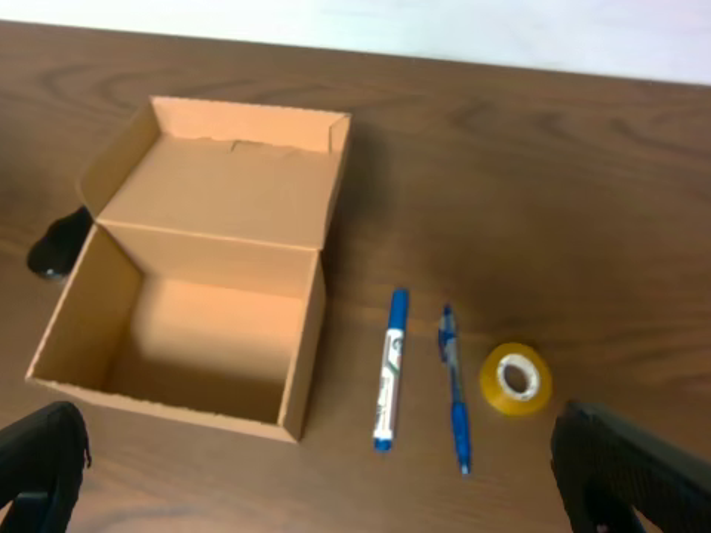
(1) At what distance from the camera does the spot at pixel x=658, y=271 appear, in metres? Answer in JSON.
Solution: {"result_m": 0.466}
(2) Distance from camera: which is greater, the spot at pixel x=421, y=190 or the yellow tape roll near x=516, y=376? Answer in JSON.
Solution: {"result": "spot at pixel x=421, y=190"}
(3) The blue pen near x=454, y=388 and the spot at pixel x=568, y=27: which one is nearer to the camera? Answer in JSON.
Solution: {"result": "blue pen near x=454, y=388"}
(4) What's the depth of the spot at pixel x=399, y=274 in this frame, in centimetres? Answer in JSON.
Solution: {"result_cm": 46.6}
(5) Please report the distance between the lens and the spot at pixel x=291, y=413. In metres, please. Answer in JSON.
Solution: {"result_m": 0.336}
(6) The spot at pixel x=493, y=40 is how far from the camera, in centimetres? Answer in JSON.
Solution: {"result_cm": 56.0}
